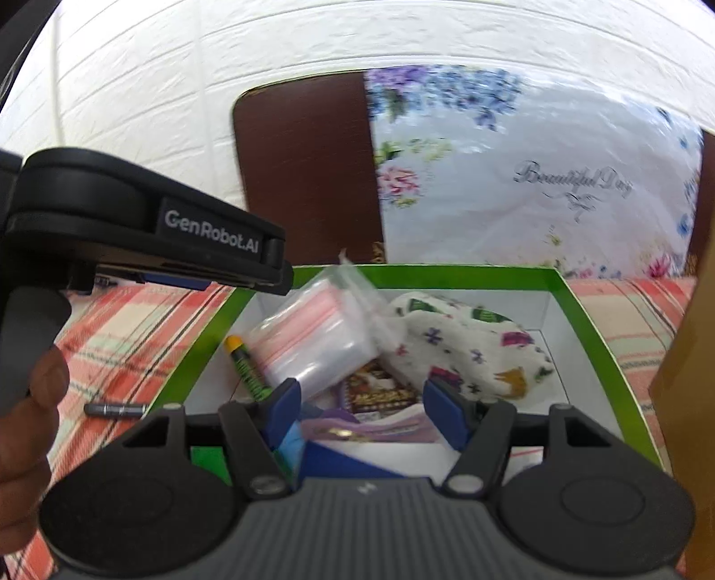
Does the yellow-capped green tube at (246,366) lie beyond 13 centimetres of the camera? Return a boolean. True
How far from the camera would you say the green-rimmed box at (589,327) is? I'd estimate 19.0 centimetres.
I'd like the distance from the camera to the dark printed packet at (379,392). 22.1 centimetres from the camera.
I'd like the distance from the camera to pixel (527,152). Somewhere near 31.3 centimetres.
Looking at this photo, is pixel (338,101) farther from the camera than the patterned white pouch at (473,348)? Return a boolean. True
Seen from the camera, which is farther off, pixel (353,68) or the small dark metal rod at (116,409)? Pixel (353,68) is further.
